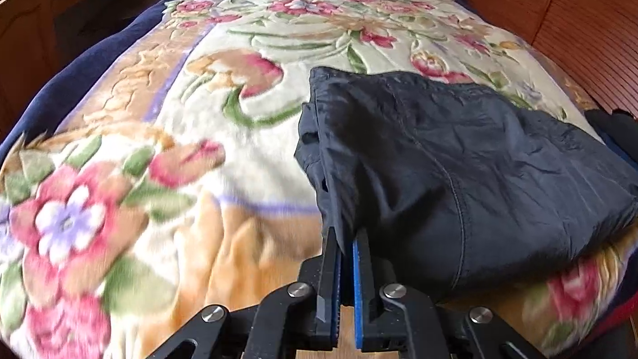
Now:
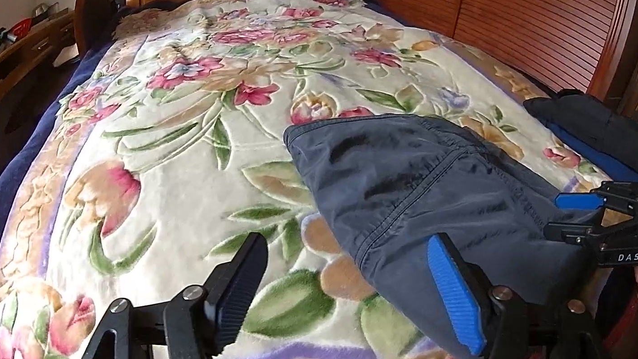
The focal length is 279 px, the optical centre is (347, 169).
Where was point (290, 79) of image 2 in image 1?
[405, 37]
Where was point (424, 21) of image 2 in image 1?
[506, 27]
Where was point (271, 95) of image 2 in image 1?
[393, 43]
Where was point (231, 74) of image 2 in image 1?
[351, 19]
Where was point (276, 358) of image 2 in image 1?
hidden
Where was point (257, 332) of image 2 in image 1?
hidden
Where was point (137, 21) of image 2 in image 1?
out of view
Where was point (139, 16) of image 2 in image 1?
out of view
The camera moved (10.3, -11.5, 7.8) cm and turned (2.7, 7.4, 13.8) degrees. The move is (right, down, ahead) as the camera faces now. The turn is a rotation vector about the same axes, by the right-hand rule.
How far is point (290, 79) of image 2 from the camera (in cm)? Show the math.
Same point in image 1: (405, 37)
Lens distortion: too large to triangulate
Estimated depth ≈ 55.7 cm
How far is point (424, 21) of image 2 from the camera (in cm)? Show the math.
Same point in image 1: (506, 27)
Lens distortion: too large to triangulate
Estimated depth ≈ 117.0 cm
